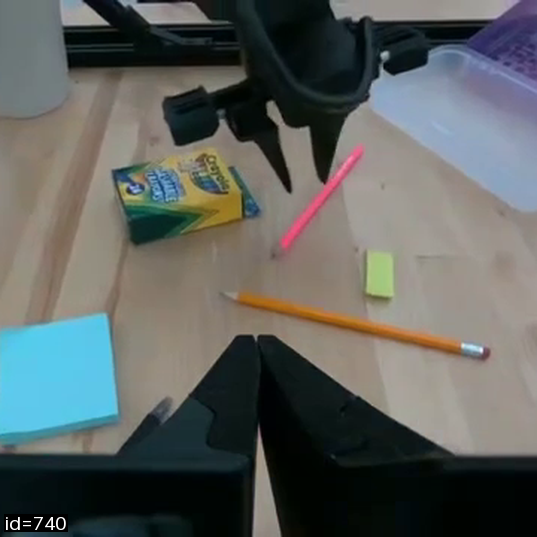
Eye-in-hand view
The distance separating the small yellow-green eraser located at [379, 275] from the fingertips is 288 millimetres.
